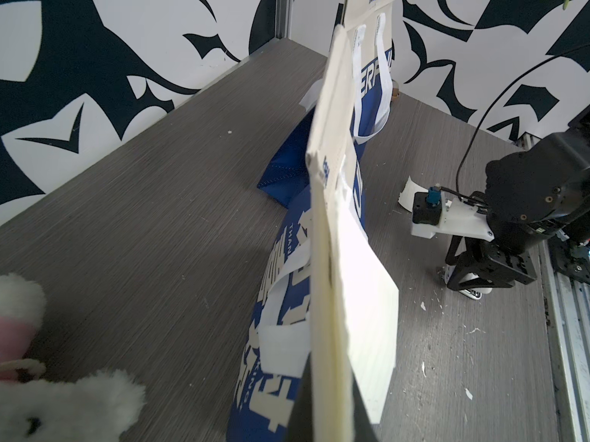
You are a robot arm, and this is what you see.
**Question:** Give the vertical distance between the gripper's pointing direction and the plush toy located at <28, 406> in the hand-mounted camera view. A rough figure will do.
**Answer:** That's 98 millimetres down, gripper frame.

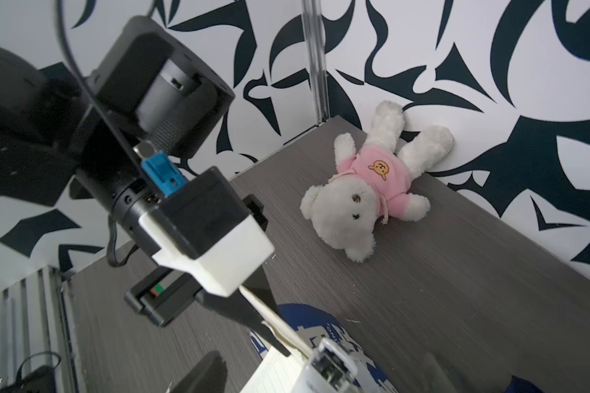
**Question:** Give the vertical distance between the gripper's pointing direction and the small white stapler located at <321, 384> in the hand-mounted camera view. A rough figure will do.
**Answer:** That's 43 millimetres down, gripper frame.

